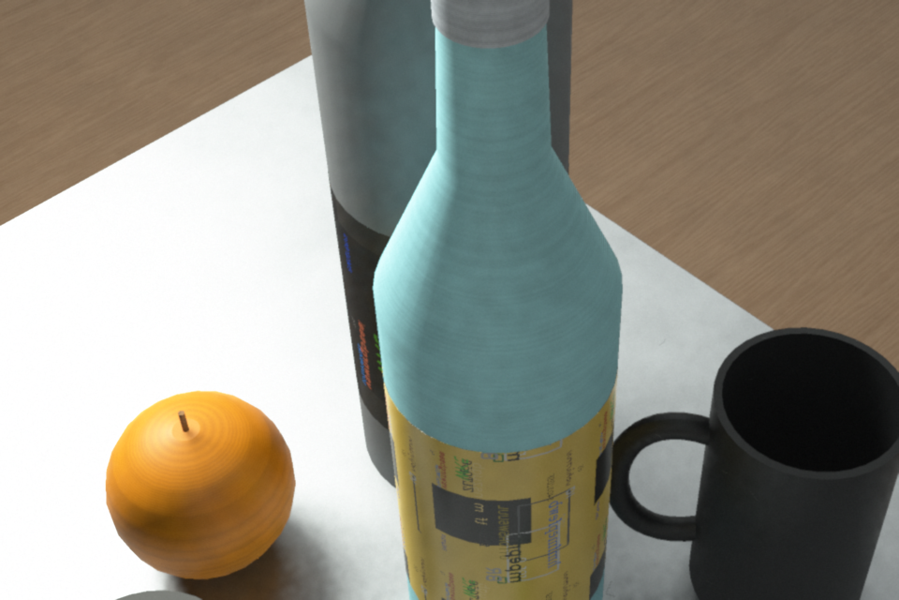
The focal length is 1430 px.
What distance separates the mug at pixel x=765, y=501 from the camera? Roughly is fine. 49 cm
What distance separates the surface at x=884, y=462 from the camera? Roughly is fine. 48 cm
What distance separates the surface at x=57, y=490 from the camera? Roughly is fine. 62 cm
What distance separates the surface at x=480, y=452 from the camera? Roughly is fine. 44 cm
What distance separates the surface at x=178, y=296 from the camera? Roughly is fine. 70 cm
